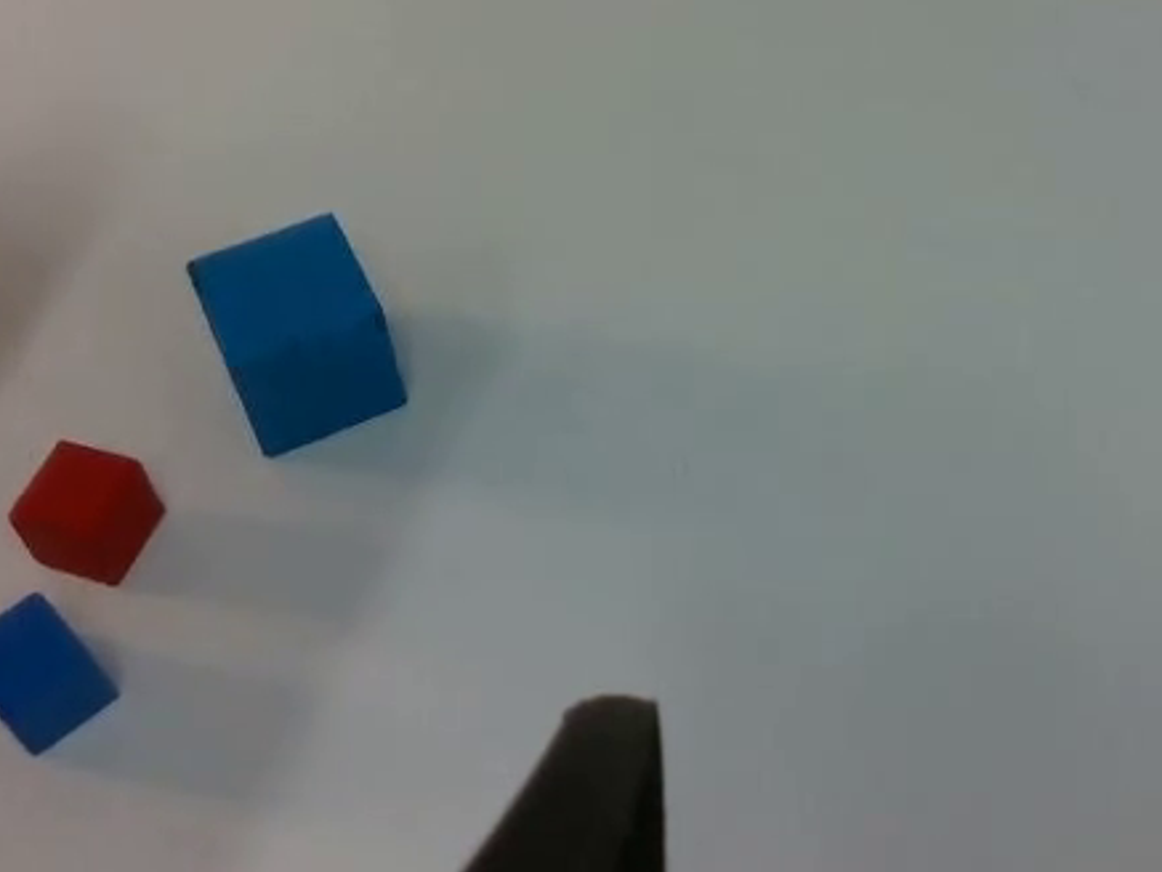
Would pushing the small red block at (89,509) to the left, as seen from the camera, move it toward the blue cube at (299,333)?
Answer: no
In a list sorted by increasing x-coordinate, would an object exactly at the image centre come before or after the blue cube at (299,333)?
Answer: after
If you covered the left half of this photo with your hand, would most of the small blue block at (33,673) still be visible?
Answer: no
